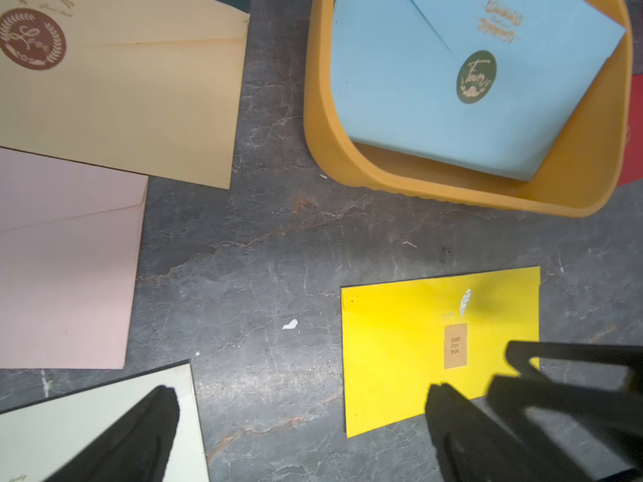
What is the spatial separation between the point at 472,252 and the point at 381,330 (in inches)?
4.37

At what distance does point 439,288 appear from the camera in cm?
24.4

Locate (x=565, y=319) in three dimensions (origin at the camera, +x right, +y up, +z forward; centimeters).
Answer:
(26.1, -8.0, 31.2)

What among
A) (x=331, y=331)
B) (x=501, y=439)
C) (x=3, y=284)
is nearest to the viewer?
(x=501, y=439)

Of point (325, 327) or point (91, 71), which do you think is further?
point (325, 327)

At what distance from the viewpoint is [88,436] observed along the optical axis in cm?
14.8

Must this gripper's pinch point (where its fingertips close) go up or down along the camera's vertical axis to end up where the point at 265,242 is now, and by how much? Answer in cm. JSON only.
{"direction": "up", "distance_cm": 5.0}

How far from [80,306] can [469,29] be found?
0.289 metres

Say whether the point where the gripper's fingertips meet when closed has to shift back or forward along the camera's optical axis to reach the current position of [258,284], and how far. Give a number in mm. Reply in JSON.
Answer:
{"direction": "forward", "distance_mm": 90}

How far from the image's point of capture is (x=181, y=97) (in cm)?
16.1

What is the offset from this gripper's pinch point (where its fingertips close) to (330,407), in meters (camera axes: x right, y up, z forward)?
(0.014, -0.069, 0.115)

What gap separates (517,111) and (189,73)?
24.3 cm

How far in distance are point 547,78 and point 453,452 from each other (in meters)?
0.259

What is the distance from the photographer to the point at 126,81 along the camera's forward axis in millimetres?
150

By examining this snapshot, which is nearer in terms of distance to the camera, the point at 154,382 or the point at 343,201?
the point at 154,382

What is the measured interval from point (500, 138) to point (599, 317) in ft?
0.850

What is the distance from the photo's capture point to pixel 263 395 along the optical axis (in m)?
0.189

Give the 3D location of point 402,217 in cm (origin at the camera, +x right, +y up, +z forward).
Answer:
(6.6, 1.8, 22.7)

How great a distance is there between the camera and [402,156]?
22.2 centimetres

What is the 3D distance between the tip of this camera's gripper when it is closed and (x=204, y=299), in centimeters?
10.4

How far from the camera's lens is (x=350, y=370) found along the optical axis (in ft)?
0.703

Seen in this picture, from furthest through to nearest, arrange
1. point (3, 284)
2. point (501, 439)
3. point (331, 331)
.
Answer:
point (331, 331)
point (3, 284)
point (501, 439)

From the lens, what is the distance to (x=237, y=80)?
17.4 centimetres

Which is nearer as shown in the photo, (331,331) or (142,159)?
(142,159)

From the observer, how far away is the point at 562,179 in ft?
0.804

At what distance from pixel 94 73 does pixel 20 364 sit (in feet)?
0.515

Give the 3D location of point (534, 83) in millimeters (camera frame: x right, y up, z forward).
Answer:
(161, 112, 219)
